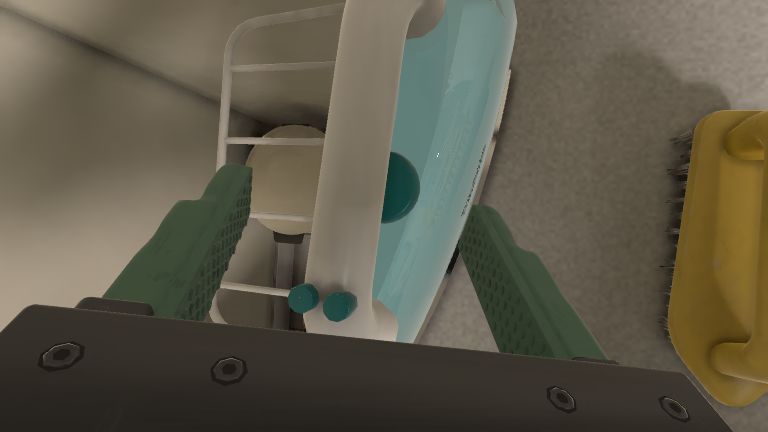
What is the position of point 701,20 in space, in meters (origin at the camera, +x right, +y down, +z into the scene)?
(0.202, -0.124, 0.259)

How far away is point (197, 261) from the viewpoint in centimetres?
9.3

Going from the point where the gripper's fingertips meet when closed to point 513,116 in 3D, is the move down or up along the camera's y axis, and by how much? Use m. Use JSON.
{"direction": "up", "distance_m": 0.068}

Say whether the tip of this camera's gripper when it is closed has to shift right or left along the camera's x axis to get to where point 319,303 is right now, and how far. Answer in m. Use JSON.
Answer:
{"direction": "left", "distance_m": 0.020}

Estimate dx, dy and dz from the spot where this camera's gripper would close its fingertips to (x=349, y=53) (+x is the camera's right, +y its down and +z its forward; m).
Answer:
(-0.006, -0.064, 0.015)

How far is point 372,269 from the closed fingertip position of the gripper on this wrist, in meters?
0.04

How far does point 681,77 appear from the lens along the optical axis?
0.857 ft

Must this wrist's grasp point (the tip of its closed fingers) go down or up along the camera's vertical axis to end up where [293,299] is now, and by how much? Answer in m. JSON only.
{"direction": "down", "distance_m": 0.038}

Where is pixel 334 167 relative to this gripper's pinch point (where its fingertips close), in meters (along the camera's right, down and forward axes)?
(-0.013, -0.018, 0.018)

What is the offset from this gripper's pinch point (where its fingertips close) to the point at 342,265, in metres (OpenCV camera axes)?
(-0.009, 0.023, 0.019)

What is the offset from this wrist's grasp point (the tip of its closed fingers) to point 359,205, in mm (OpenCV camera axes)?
(-2, -2, 18)

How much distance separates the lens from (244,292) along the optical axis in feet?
3.53

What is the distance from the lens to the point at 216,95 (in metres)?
0.87

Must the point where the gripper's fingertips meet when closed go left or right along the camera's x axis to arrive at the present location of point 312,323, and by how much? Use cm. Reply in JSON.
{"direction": "left", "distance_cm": 2.4}

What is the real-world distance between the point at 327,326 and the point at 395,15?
13.4 cm

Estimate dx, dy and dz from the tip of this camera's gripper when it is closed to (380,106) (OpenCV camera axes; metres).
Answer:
(0.007, -0.043, 0.017)

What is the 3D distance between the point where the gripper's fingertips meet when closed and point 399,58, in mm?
70

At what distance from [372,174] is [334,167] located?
16 mm

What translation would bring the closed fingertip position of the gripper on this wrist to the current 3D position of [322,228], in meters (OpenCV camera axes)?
(-0.018, 0.008, 0.021)
